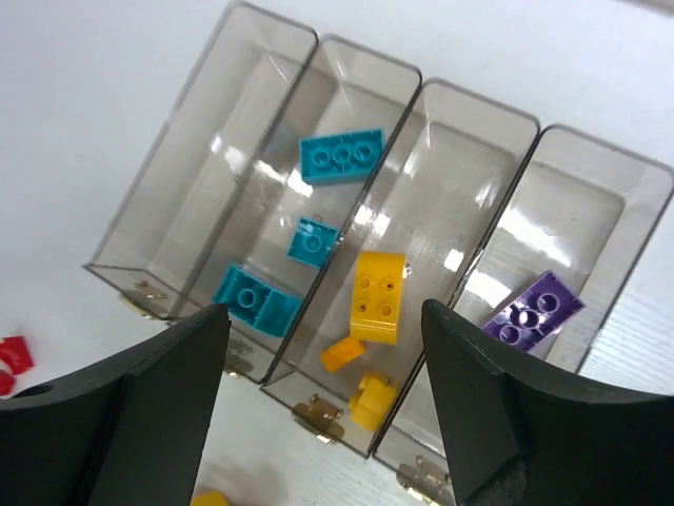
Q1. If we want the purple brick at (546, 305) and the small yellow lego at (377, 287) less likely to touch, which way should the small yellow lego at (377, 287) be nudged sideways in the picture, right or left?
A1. left

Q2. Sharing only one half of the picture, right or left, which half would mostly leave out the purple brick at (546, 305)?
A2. left

